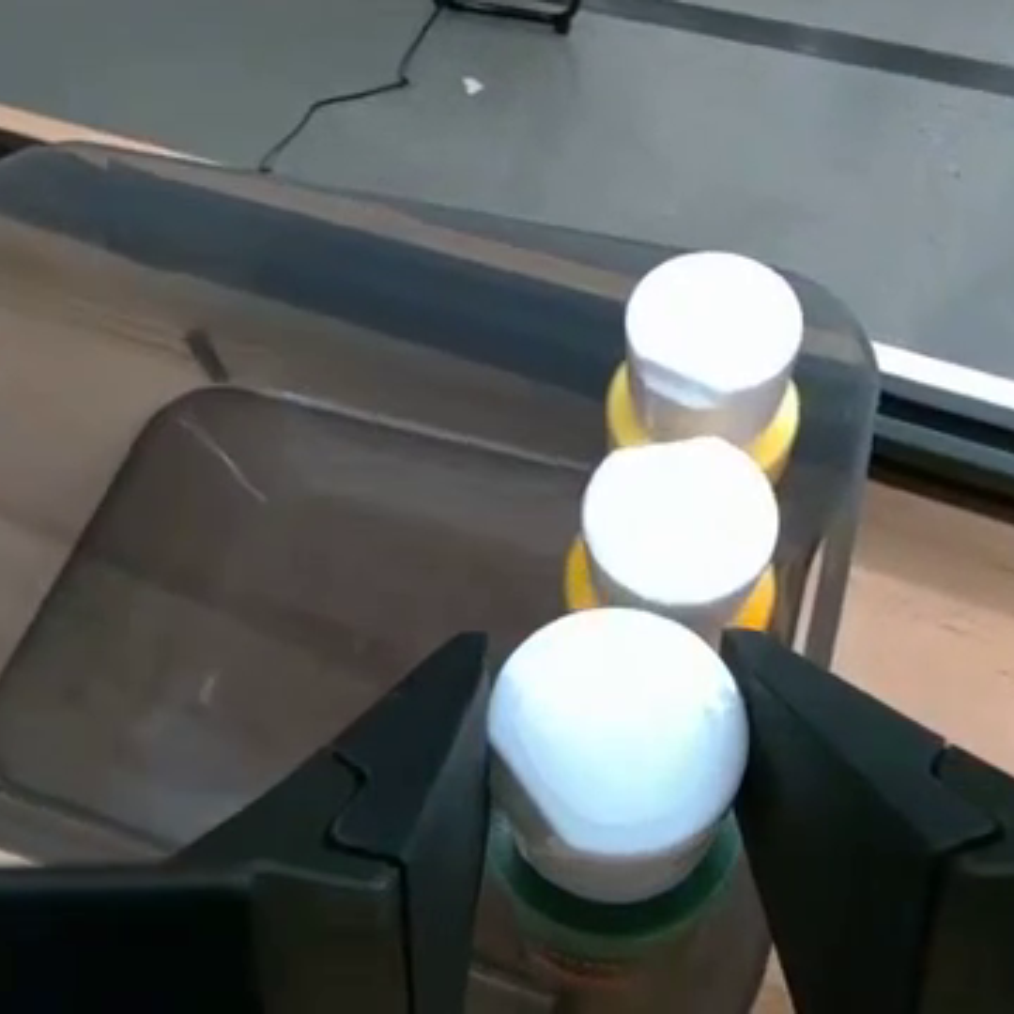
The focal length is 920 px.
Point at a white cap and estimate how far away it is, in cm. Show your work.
Pixel: (612, 739)
Endpoints: (618, 609), (618, 902)
Size in the image = 902 − 609 = 293 px
Real size ≈ 3.0 cm
Depth = focal length × real size / size in the image = 920 × 3.0 / 293 = 9.4 cm
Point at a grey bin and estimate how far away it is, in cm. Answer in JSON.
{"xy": [122, 567], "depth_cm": 24.6}
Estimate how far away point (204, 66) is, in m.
1.629
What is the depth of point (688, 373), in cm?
13.5
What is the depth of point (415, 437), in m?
0.255
